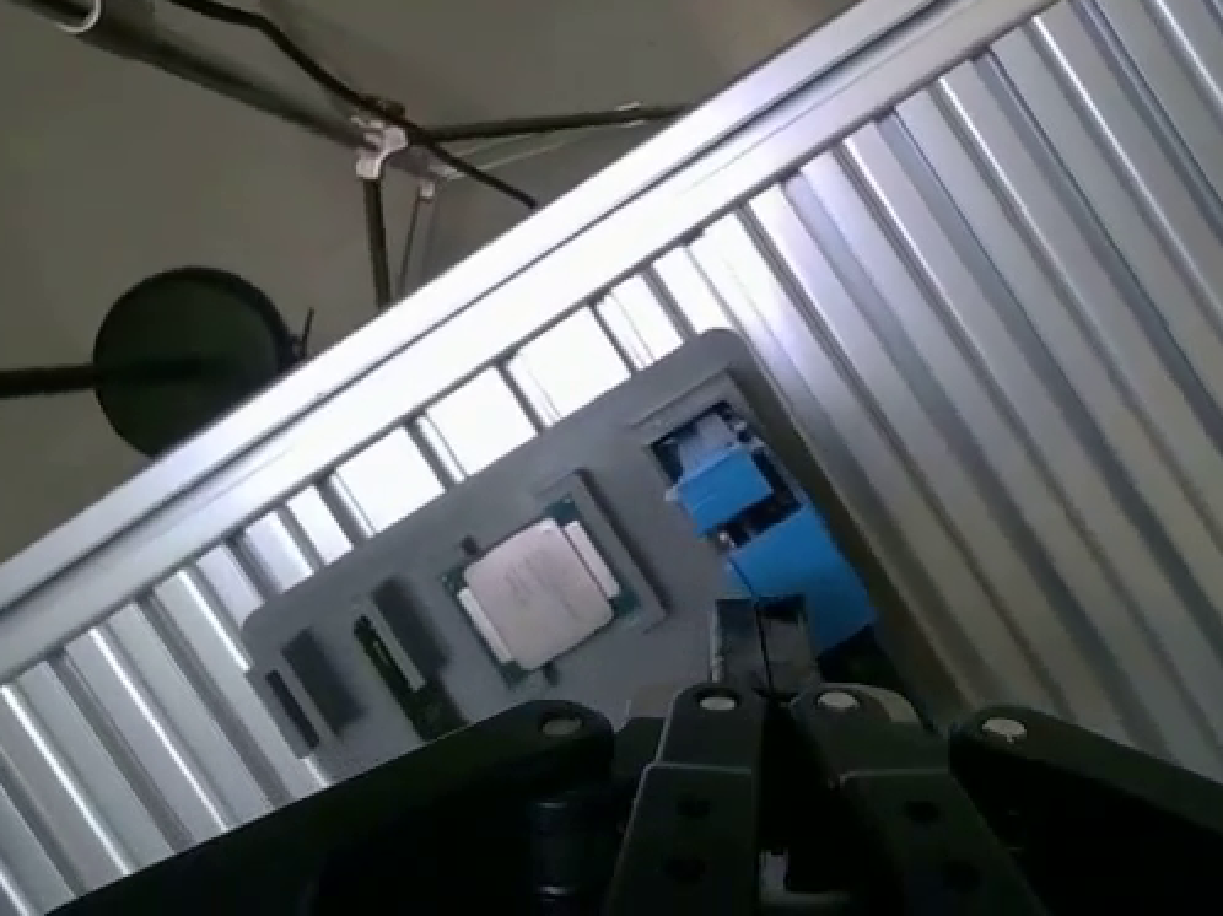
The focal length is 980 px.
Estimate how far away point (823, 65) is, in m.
0.340
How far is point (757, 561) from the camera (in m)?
0.183
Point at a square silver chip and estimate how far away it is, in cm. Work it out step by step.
Location: (534, 585)
Opposite edges: (506, 541), (569, 649)
Apparent span = sqrt((569 - 506)^2 + (649 - 541)^2) = 125 px
Real span: about 4.2 cm
Distance = focal length * real span / apparent span = 980 * 4.2 / 125 = 32.9 cm
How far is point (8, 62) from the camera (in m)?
1.154
